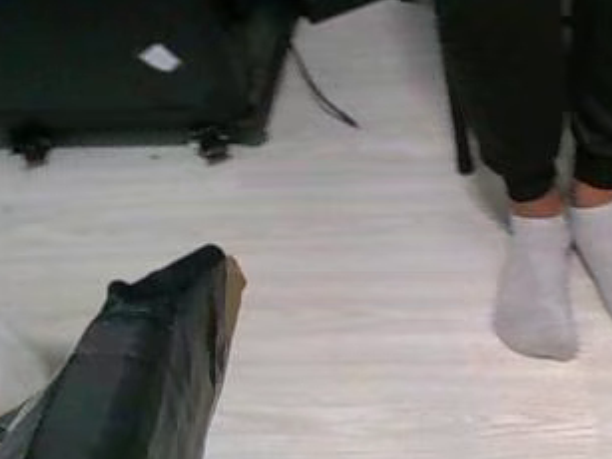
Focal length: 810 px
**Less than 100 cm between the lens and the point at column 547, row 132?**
yes

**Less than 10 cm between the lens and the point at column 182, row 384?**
yes

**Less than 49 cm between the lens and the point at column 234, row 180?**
no

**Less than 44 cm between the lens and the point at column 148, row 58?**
no

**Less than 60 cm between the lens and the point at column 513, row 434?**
no

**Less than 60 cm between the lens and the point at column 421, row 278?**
no

